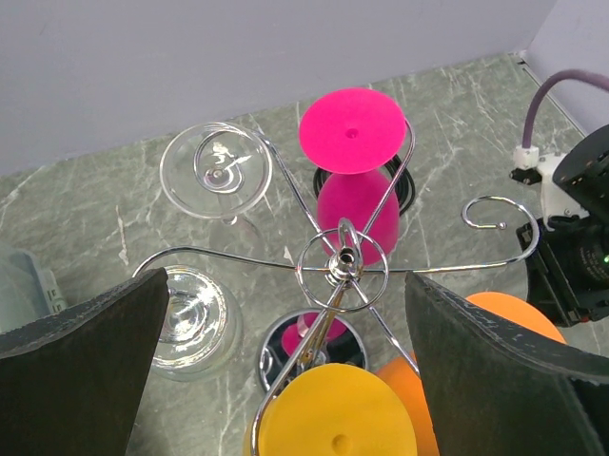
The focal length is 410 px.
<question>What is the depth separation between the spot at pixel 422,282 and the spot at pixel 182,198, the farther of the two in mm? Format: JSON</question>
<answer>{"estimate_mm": 126}</answer>
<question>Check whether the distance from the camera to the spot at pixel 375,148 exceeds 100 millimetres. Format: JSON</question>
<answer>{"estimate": true}</answer>
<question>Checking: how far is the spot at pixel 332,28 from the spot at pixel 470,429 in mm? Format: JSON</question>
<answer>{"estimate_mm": 678}</answer>
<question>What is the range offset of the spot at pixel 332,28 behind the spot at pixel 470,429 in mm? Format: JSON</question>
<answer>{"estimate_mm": 570}</answer>
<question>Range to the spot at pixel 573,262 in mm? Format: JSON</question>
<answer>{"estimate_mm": 363}</answer>
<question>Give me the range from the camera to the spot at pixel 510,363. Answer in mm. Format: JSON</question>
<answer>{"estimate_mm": 74}</answer>
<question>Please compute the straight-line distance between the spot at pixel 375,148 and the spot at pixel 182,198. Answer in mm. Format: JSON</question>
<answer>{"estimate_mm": 134}</answer>
